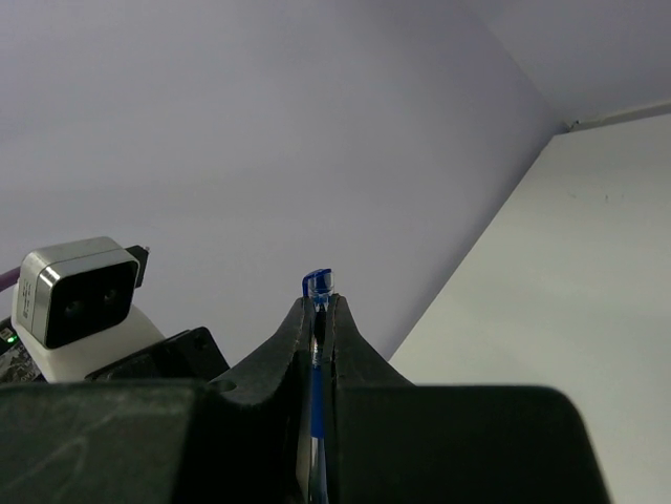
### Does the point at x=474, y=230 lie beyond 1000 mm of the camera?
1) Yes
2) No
2)

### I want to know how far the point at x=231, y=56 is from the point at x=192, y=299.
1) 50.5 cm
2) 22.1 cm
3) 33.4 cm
3)

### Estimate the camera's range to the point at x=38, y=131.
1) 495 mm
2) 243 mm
1)

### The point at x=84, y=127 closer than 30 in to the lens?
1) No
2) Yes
2)

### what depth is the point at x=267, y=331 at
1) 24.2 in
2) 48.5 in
1)

